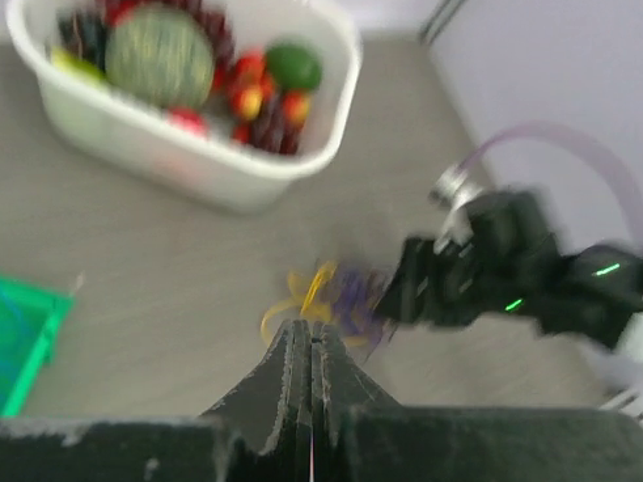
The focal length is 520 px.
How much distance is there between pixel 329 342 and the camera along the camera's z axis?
124mm

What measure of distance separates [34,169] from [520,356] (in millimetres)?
678

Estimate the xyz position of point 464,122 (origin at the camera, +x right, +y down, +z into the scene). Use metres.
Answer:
(0.249, -0.206, 0.911)

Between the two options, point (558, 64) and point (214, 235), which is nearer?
point (214, 235)

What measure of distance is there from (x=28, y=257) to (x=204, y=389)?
0.229 m

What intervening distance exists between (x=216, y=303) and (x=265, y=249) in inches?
3.80

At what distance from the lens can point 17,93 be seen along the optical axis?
1.976ft

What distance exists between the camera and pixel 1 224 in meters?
0.532

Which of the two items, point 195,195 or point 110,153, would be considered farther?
point 195,195

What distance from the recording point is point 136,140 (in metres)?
0.525

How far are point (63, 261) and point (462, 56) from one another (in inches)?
29.78

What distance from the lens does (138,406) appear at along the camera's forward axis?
51.0 centimetres

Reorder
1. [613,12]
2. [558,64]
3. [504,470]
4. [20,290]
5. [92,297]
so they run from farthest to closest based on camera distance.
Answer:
1. [558,64]
2. [613,12]
3. [92,297]
4. [20,290]
5. [504,470]

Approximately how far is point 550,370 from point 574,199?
0.268 m

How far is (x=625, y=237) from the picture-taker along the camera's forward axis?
0.751 metres

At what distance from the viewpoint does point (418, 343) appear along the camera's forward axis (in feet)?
2.223

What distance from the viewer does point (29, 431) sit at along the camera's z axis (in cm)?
3.3

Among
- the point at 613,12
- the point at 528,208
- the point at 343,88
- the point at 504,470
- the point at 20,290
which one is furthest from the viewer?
the point at 613,12

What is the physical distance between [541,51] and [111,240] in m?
0.694

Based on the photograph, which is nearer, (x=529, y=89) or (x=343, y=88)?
(x=343, y=88)

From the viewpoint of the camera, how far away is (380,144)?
80.6cm

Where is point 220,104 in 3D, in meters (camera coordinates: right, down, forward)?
(-0.128, -0.173, 0.664)

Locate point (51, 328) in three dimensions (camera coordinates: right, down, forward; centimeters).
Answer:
(-23.4, 7.5, 43.9)
